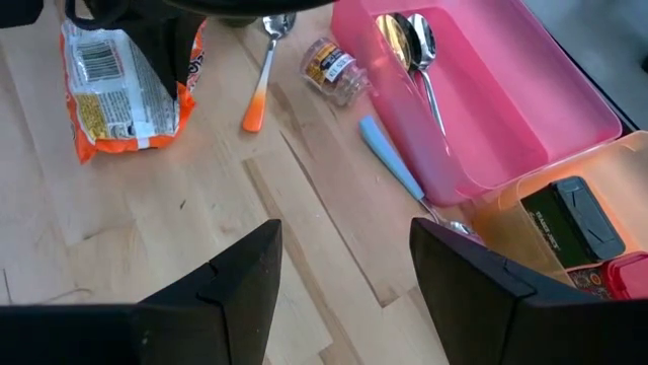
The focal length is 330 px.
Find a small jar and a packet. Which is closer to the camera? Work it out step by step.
Small jar: pixel (331, 71), depth ≈ 28.7 cm
Packet: pixel (127, 116), depth ≈ 23.5 cm
Depths: 23.5 < 28.7
Closer: packet
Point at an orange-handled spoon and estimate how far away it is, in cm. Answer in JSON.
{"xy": [277, 23], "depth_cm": 33.1}
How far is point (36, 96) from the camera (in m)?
0.258
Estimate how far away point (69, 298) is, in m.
0.209
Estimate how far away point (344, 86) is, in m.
0.293
